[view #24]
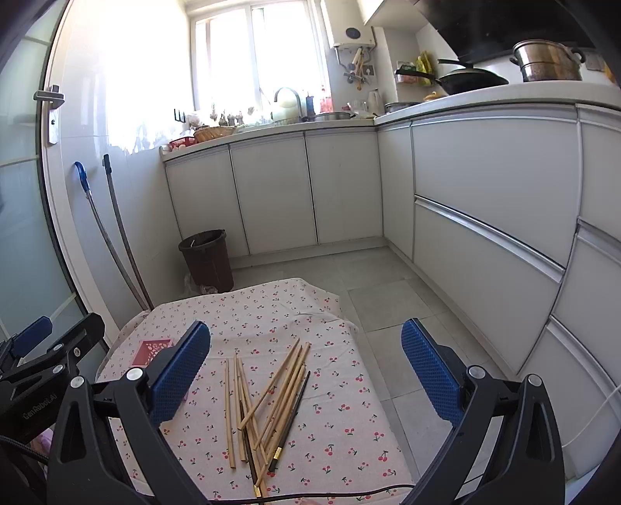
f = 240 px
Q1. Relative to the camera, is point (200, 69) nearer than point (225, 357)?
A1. nope

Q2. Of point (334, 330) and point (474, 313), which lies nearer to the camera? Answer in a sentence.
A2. In the depth comparison of point (334, 330) and point (474, 313), the closer one is point (334, 330).

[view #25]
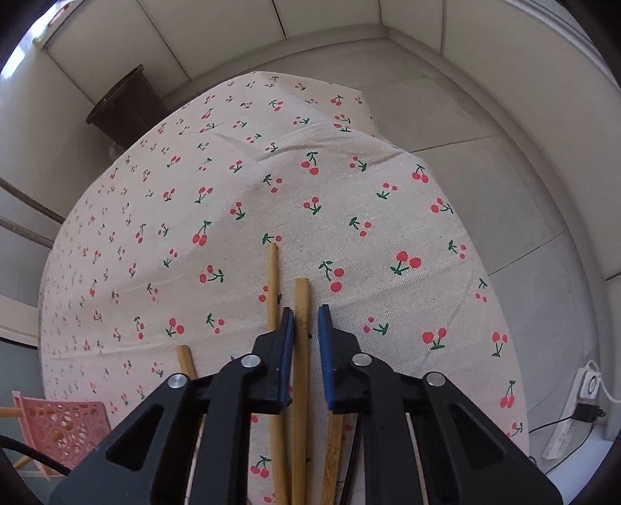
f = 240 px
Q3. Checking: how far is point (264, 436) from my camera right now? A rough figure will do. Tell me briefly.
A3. Point (264, 436) is at a depth of 11 cm.

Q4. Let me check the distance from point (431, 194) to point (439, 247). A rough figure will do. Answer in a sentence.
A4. Taking depth into account, point (431, 194) and point (439, 247) are 4 cm apart.

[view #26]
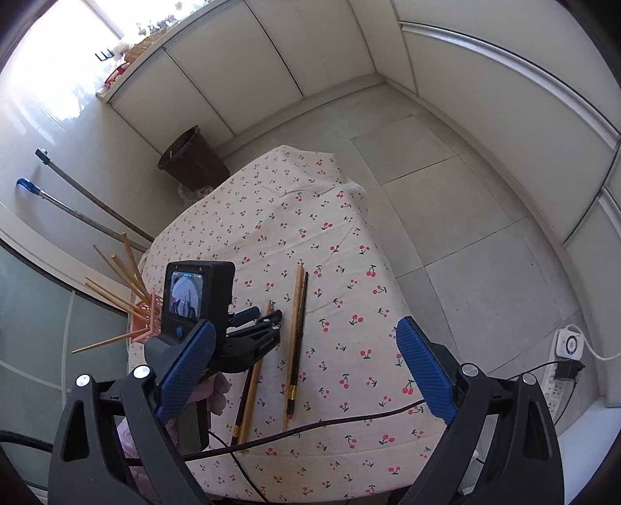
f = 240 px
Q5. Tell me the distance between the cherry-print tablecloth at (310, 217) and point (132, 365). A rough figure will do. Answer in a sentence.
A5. The estimated distance from point (132, 365) to the cherry-print tablecloth at (310, 217) is 54 cm.

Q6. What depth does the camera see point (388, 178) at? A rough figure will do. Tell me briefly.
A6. The camera sees point (388, 178) at a depth of 68 cm.

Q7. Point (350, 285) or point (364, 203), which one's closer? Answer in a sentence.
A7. Comparing point (364, 203) and point (350, 285), the smaller distance from the camera belongs to point (350, 285).

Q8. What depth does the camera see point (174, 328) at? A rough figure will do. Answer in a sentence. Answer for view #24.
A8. Relative to the camera, point (174, 328) sits at a depth of 53 cm.

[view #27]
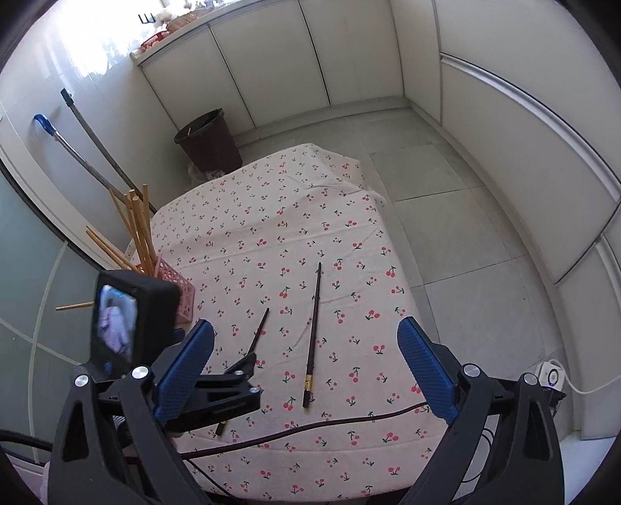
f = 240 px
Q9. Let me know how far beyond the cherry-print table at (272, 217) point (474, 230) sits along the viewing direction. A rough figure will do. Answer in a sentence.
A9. Point (474, 230) is more remote from the camera than the cherry-print table at (272, 217) by 16 cm.

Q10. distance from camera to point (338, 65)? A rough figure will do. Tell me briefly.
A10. The depth of point (338, 65) is 84 cm.

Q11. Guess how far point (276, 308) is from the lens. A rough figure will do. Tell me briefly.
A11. The image puts point (276, 308) at a depth of 32 cm.

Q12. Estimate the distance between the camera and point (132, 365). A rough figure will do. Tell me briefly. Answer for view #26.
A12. Along the camera's viewing axis, point (132, 365) is 42 cm out.

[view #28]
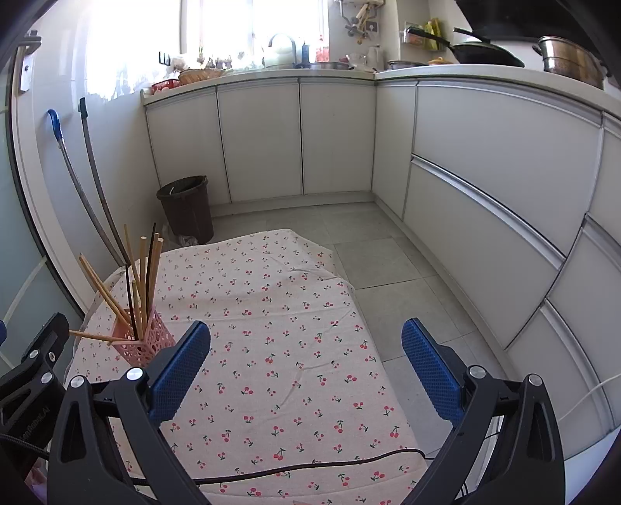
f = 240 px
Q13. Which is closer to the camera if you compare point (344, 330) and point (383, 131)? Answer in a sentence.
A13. Out of point (344, 330) and point (383, 131), closest to the camera is point (344, 330).

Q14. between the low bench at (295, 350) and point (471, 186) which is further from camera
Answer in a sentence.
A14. Given the low bench at (295, 350) and point (471, 186), the farther one from the lens is point (471, 186).

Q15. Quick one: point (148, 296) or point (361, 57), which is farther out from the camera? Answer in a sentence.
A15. Comparing point (148, 296) and point (361, 57), the more distant object is point (361, 57).

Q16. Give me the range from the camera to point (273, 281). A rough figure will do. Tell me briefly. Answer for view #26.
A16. Point (273, 281) has a depth from the camera of 36 cm.

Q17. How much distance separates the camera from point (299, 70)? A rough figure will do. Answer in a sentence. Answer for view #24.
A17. The estimated depth of point (299, 70) from the camera is 147 cm.

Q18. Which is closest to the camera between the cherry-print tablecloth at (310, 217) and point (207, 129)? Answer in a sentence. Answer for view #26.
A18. Of the cherry-print tablecloth at (310, 217) and point (207, 129), the camera is closer to the cherry-print tablecloth at (310, 217).

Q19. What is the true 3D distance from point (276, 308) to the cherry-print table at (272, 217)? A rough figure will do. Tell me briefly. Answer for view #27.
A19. Point (276, 308) and the cherry-print table at (272, 217) are 17 cm apart.

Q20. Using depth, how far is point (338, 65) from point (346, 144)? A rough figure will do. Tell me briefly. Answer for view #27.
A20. From point (338, 65) to point (346, 144) it is 41 cm.

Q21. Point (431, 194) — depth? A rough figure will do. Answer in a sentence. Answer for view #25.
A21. The estimated depth of point (431, 194) from the camera is 13 cm.

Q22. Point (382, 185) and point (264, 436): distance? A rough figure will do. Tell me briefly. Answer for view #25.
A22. Between point (382, 185) and point (264, 436), the distance is 17 cm.

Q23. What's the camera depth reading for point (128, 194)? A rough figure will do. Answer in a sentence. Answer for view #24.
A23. Seen from the camera, point (128, 194) lies at a depth of 79 cm.

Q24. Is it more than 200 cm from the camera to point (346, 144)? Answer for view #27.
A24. nope

